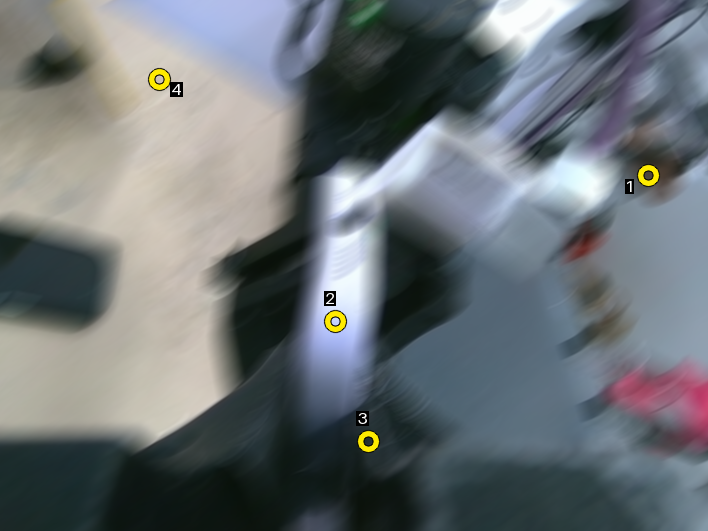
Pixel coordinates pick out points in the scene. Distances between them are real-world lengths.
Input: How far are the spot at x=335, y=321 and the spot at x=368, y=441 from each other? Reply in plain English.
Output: As the crow flies, the spot at x=335, y=321 to the spot at x=368, y=441 is 1 inch.
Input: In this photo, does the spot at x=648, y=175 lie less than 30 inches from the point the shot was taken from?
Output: No.
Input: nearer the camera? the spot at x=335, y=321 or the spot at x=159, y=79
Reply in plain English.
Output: When the spot at x=335, y=321 and the spot at x=159, y=79 are compared by distance to the camera, the closer is the spot at x=335, y=321.
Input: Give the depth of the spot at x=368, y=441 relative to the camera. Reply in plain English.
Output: The range from the camera to the spot at x=368, y=441 is 3 inches.
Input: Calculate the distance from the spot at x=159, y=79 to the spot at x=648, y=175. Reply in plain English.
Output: Straight-line distance, the spot at x=159, y=79 to the spot at x=648, y=175: 55 inches.
